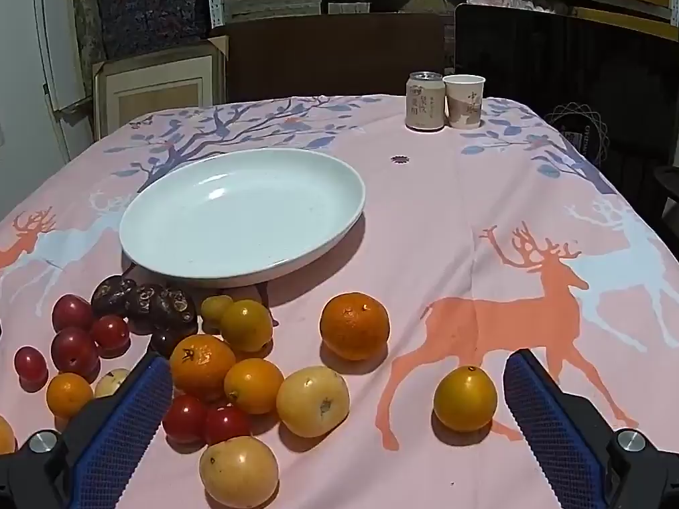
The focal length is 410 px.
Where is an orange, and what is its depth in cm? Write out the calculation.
Position in the image: (354, 325)
Opposite edges: (320, 327), (389, 327)
Apparent size = 389 - 320 = 69 px
True size ≈ 4.6 cm
Distance = focal length × true size / apparent size = 410 × 4.6 / 69 = 27.3 cm
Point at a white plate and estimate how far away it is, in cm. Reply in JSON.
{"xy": [235, 219], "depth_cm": 43.7}
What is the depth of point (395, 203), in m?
0.461
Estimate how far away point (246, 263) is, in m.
0.369
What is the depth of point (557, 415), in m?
0.076
